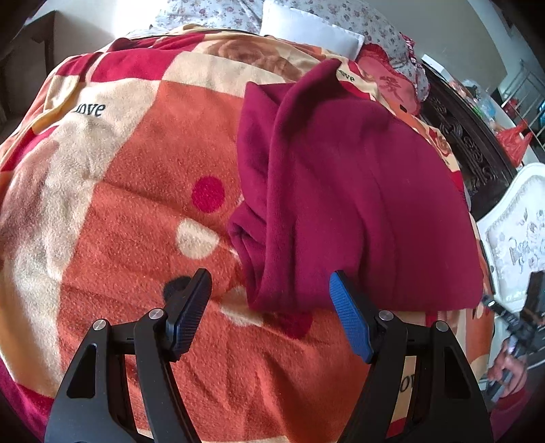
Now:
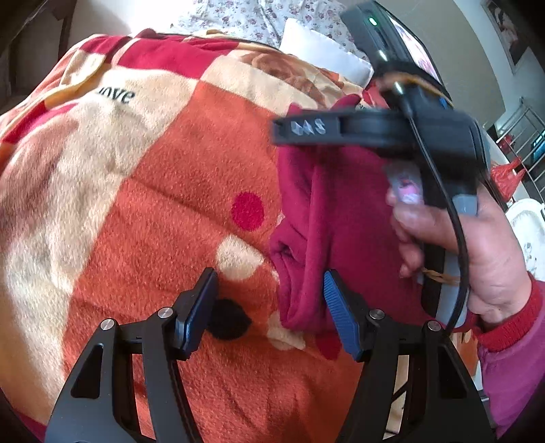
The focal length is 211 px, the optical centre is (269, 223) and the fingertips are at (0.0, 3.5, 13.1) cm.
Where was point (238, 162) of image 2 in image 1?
[198, 149]
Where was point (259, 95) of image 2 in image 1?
[219, 83]
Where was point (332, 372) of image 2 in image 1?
[300, 352]
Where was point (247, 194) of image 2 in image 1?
[207, 178]
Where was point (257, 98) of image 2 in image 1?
[217, 85]
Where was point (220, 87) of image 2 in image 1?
[181, 83]
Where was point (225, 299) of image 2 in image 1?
[184, 276]
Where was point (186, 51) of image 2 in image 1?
[149, 56]
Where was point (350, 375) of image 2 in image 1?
[325, 358]
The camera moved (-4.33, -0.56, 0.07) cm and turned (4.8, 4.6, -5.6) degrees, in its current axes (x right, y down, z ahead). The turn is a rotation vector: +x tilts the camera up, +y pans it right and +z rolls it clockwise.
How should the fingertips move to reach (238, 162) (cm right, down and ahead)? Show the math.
Match in image 1: (198, 149)
Lens distortion: too large to triangulate
Depth by eye: about 17.0 cm
Right of the camera: about -2.6 cm
Down from the camera: about -5.2 cm
Offset = (right, down, depth) - fingertips = (-2.6, -5.2, 17.0) - (0.0, 3.5, 13.1) = (-2.6, -8.7, 3.9) cm
Between the fingers? no
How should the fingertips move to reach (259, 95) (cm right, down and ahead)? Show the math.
Match in image 1: (219, 83)
Lens distortion: too large to triangulate
Depth by eye: about 19.0 cm
Right of the camera: about -1.0 cm
Down from the camera: about -13.3 cm
Offset = (right, down, depth) - fingertips = (-1.0, -13.3, 19.0) - (0.0, 3.5, 13.1) = (-1.0, -16.8, 5.9) cm
Between the fingers? no
